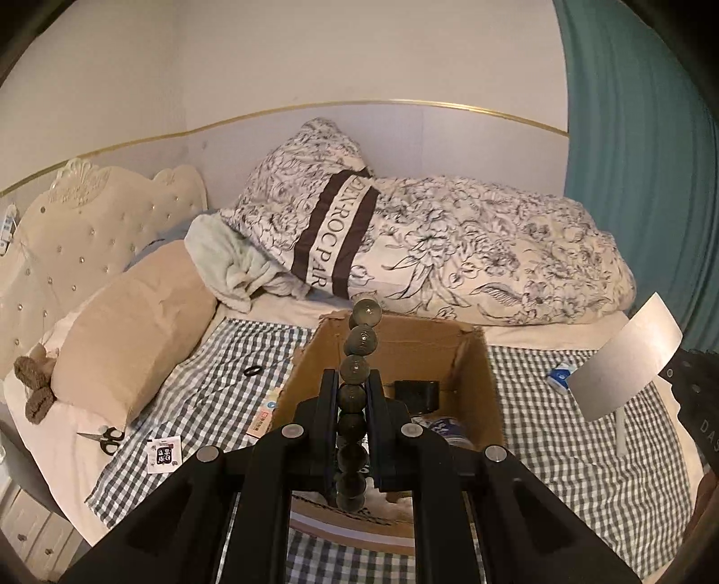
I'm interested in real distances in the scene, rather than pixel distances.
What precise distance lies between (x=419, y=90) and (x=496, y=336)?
1079 millimetres

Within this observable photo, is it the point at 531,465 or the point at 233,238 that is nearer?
the point at 531,465

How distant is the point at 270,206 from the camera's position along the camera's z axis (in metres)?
0.696

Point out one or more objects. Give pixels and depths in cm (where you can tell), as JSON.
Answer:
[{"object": "dark bead bracelet", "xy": [360, 342]}, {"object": "white QR card", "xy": [164, 454], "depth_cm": 31.1}, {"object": "floral duvet", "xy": [472, 252], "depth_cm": 56.7}, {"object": "open cardboard box", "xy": [477, 360], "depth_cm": 33.7}, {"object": "black ring", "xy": [253, 371]}]

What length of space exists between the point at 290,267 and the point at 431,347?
0.354 metres

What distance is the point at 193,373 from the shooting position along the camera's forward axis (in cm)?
47.0

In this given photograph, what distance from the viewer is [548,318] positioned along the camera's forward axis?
0.546 meters

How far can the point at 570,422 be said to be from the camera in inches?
13.55

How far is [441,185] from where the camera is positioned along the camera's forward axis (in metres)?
0.742

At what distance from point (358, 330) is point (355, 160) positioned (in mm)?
826

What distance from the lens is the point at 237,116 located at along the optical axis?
3.749ft

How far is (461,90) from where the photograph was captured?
2.801ft

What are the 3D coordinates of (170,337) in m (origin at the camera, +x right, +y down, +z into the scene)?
(-0.354, 0.057, 0.468)

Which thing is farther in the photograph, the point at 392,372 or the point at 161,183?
the point at 161,183

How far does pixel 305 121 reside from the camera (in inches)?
43.50

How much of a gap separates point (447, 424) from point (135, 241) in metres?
1.369

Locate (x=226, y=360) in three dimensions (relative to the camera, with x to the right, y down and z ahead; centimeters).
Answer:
(-24.7, 10.5, 51.9)
